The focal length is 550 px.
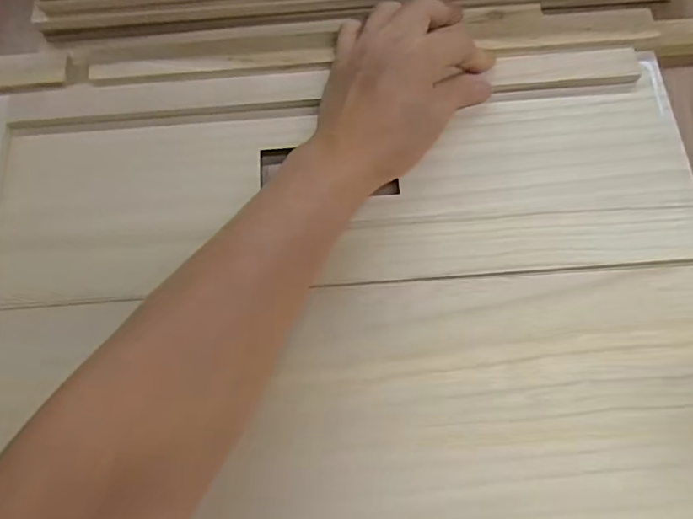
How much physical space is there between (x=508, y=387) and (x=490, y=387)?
1.0 cm

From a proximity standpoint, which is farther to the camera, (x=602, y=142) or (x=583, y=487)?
(x=602, y=142)

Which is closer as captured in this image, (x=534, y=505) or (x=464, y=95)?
(x=534, y=505)

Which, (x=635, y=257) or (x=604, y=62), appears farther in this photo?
(x=604, y=62)

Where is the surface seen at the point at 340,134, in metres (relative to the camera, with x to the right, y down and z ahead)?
(-0.004, -0.070, 0.306)

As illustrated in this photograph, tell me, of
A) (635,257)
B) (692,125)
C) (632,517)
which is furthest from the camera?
(692,125)

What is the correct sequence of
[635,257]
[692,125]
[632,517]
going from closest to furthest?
[632,517]
[635,257]
[692,125]

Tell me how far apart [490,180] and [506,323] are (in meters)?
0.09

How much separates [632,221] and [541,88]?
10.5 cm

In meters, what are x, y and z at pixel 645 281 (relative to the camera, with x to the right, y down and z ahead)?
(0.175, 0.013, 0.322)

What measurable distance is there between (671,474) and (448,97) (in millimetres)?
242

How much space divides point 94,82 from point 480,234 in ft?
0.89

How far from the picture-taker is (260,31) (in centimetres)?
38.6

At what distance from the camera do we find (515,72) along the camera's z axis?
1.203 ft

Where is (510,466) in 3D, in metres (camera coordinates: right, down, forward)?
(0.088, 0.111, 0.295)

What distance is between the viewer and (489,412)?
0.30 meters

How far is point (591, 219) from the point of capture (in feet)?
1.13

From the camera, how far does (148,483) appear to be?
0.20 m

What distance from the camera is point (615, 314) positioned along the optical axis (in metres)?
0.31

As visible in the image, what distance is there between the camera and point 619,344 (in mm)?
309

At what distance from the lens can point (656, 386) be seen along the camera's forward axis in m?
0.30

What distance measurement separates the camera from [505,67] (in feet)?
1.20

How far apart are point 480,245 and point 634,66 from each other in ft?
0.54
